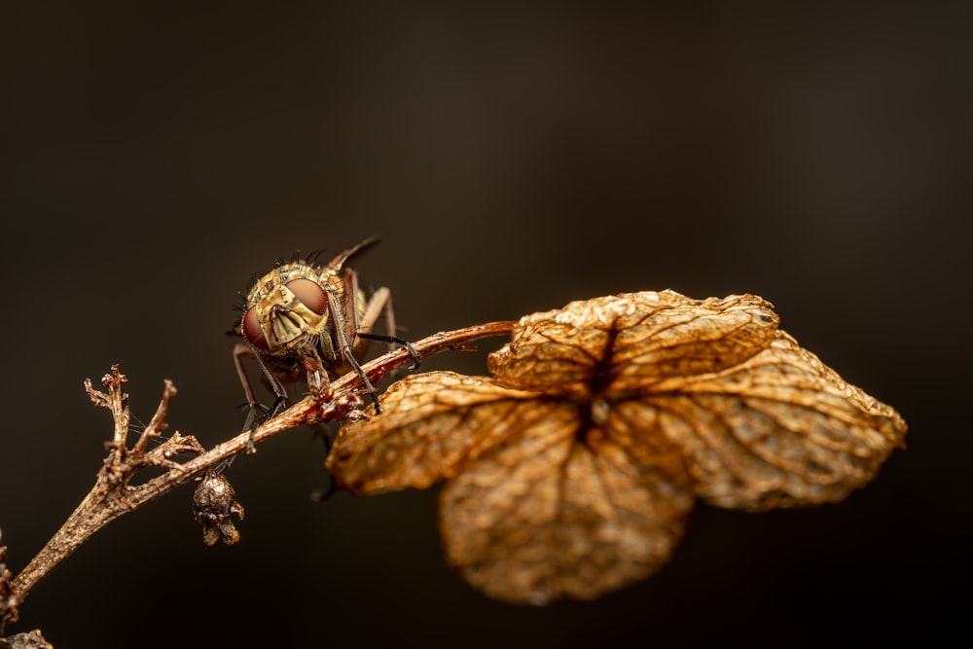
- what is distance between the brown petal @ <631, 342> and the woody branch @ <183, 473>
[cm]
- 1.9cm
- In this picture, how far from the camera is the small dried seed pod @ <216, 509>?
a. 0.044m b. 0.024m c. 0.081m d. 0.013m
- a
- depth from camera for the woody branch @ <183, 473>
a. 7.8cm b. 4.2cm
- b
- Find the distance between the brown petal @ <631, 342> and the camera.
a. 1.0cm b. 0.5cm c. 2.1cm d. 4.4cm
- d
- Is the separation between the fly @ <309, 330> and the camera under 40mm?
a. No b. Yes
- a
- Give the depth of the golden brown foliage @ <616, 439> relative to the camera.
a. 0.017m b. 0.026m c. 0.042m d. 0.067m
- c
